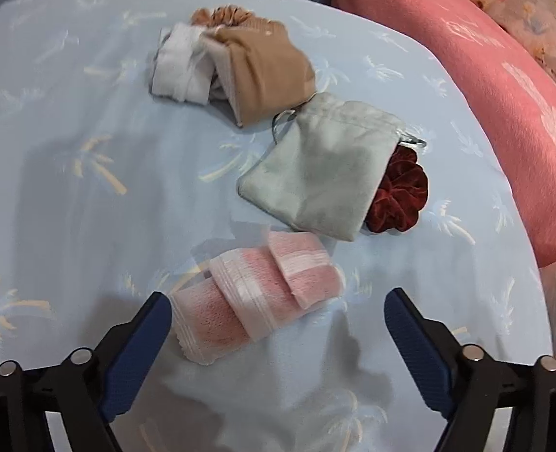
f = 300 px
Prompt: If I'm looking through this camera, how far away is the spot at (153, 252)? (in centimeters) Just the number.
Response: 14.1

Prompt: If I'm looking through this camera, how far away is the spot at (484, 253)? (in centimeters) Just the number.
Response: 20.8

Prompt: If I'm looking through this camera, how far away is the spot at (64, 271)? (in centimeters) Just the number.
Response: 12.3

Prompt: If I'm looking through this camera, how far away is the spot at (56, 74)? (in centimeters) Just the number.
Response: 16.5

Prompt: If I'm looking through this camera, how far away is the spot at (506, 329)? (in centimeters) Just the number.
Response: 18.5

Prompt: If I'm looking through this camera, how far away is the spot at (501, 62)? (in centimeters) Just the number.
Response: 35.5

